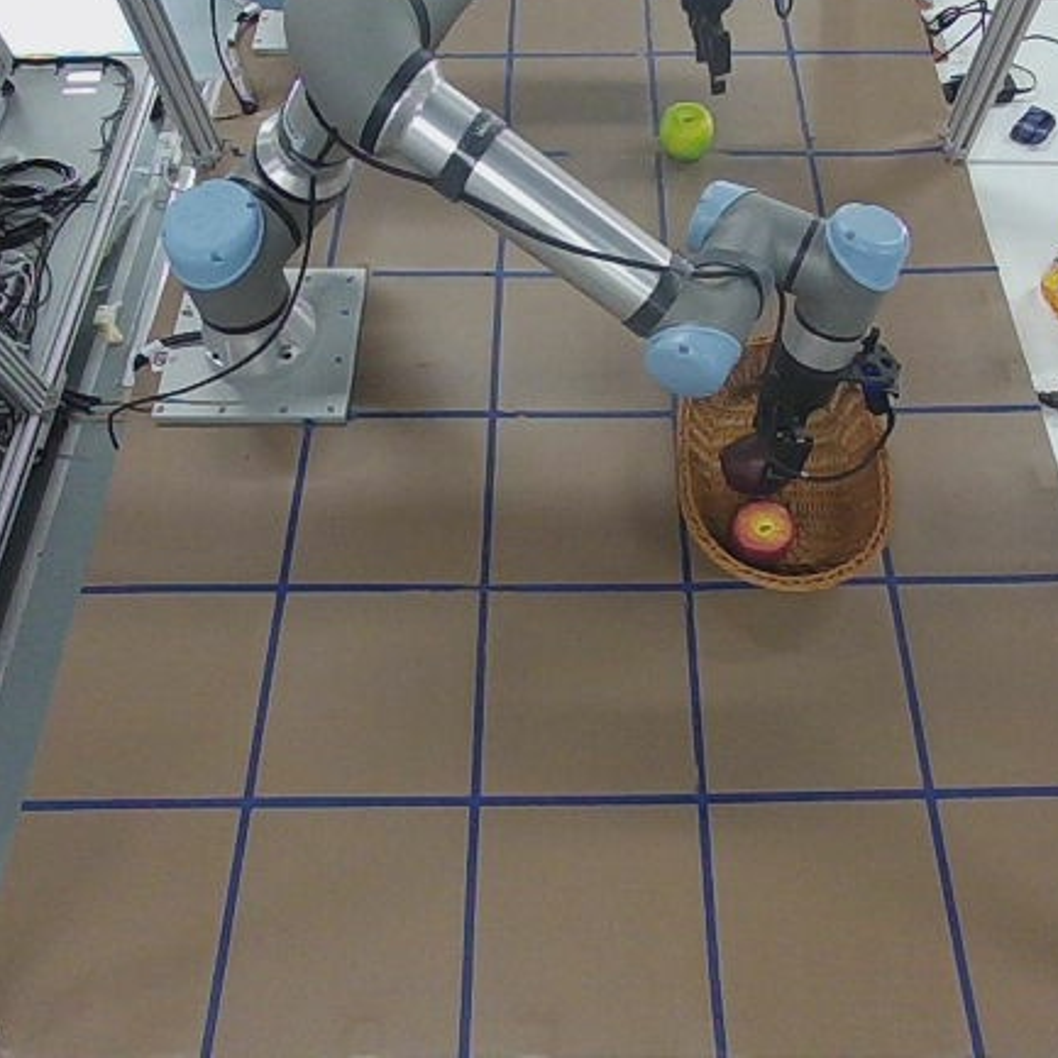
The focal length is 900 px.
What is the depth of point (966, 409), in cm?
117.4
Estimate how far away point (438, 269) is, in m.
1.301
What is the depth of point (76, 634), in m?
1.034
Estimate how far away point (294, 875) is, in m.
0.909
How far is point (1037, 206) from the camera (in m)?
1.456
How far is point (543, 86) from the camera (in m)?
1.499
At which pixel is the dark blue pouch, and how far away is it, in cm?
(1037, 125), 152.0 cm
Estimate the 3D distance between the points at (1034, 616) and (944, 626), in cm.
10.6
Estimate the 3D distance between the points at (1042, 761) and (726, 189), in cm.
68.2
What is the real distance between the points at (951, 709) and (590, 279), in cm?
62.3
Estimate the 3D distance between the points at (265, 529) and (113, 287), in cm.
152.7
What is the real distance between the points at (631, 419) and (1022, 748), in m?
0.584
